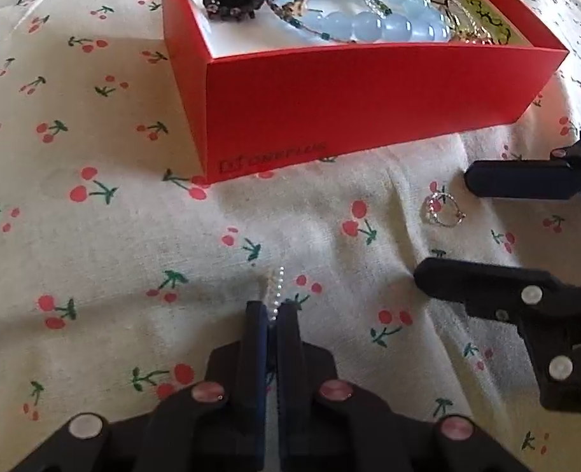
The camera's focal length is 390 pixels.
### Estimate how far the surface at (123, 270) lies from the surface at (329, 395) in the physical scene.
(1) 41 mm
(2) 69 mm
2

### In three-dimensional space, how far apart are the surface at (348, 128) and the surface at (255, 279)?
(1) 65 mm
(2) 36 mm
1

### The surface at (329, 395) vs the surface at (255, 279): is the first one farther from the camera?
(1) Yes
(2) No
2

